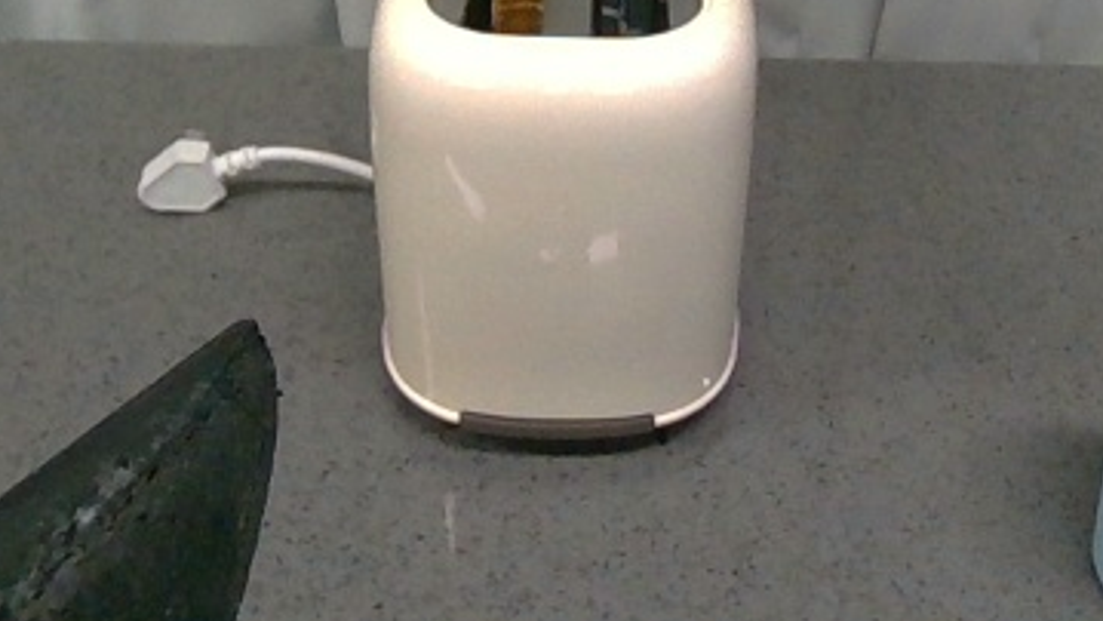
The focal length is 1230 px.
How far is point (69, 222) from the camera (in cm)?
55.3
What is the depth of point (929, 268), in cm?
55.5
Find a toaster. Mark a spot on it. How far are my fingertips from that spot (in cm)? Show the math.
Where the fingertips would meet: pixel (789, 366), depth ≈ 10.2 cm
Toaster: pixel (560, 170), depth ≈ 38.1 cm
Ahead = object depth − fingertip depth = 38.1 − 10.2 = 27.9 cm
Right of the fingertips ≈ -4.3 cm
Down from the fingertips ≈ -1.0 cm
Distance = √(ahead² + right² + down²) = √(27.9² + (-4.3)² + (-1.0)²) = 28.2 cm
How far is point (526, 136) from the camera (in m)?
0.375
